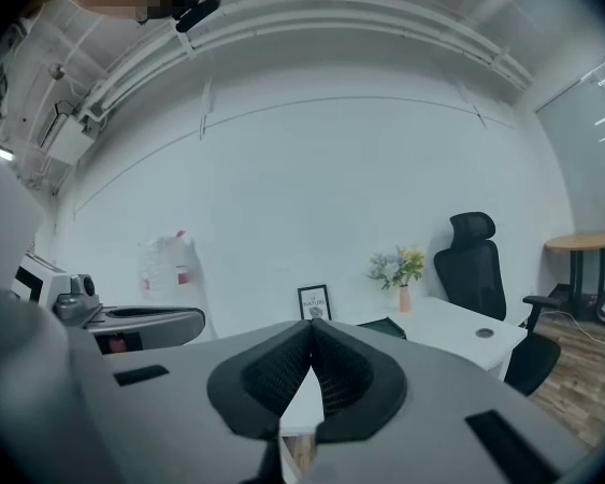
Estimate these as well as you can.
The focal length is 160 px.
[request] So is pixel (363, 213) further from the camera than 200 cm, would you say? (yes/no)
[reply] no
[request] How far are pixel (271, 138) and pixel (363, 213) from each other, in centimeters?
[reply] roughly 72.0 cm
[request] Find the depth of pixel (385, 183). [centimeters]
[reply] roughly 83.3 cm
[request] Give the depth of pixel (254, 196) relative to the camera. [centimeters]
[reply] roughly 88.1 cm
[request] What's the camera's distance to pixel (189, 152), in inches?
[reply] roughly 36.6 in
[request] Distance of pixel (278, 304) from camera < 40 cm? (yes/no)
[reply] no
